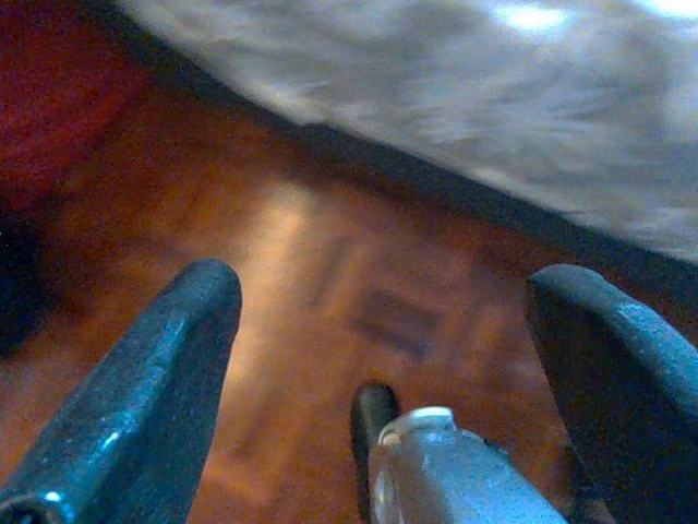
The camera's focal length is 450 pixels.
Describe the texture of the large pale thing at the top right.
Soft, fluffy and streaky
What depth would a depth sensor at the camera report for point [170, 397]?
63 millimetres
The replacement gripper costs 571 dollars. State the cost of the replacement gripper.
The replacement gripper costs 571 dollars.
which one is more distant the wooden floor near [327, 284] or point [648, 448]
the wooden floor near [327, 284]
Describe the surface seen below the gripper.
It is a reddish-brown wooden floor with a shiny finish.
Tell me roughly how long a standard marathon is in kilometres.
A standard marathon is about 42.2 kilometres long.
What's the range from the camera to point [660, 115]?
299 millimetres
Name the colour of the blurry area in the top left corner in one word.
Red
